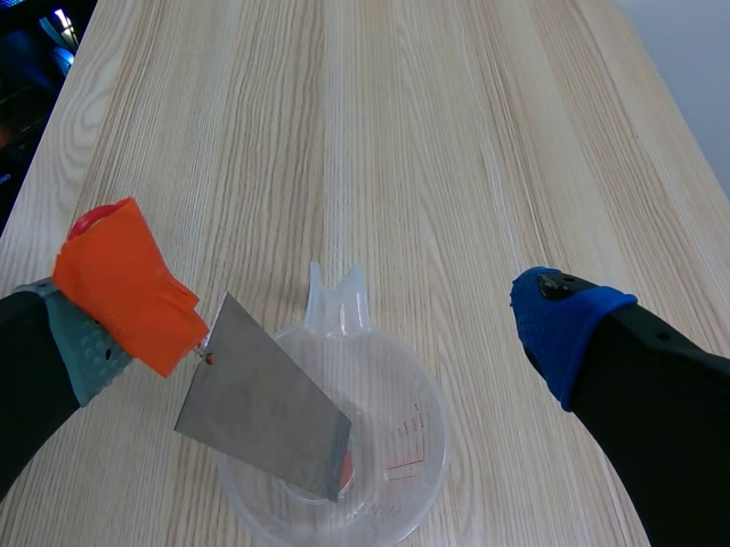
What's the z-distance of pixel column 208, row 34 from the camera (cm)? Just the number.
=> 39.6
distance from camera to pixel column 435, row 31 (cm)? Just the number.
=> 46.5
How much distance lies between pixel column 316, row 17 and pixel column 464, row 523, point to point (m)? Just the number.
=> 0.449
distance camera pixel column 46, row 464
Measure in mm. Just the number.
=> 220
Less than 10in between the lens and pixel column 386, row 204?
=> no
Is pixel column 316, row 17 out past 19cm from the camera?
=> yes
